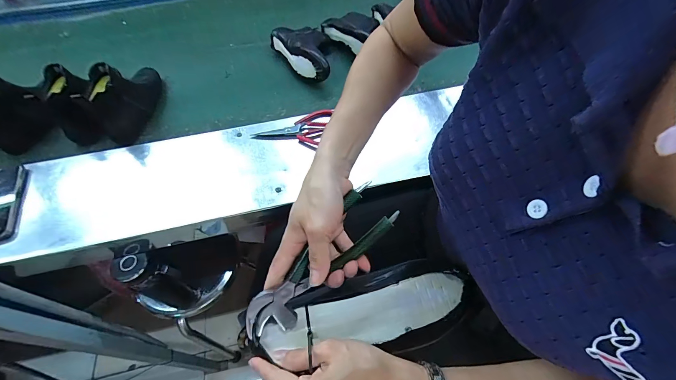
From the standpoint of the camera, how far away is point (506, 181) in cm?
20.9

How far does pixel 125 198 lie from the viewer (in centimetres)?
58.6

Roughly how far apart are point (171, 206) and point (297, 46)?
492 millimetres

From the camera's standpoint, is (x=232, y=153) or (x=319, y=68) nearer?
(x=232, y=153)

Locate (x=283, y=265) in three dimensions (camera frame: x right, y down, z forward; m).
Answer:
(-0.056, 0.077, 0.305)

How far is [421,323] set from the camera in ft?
1.03

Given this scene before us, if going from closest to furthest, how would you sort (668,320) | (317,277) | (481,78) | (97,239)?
(668,320) < (481,78) < (317,277) < (97,239)

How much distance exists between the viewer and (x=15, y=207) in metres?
0.57

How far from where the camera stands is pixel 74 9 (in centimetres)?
103.1

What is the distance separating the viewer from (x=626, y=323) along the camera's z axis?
169 millimetres

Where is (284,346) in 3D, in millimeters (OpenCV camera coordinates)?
(-54, 159, 301)

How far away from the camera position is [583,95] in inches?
6.46

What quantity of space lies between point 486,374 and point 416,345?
0.219ft

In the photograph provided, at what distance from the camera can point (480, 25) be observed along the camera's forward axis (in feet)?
0.74

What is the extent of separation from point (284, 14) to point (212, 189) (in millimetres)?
755

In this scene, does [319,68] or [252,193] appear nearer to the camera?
[252,193]

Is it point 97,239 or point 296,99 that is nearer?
point 97,239

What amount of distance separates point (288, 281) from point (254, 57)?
2.453 ft

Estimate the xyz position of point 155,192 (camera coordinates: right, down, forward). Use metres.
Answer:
(-0.363, 0.005, 0.592)

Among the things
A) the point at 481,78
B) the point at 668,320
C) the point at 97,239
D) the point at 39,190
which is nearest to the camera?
the point at 668,320

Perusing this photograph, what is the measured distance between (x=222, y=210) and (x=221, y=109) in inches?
12.37

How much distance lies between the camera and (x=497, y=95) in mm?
207

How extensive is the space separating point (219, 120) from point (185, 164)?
0.553ft
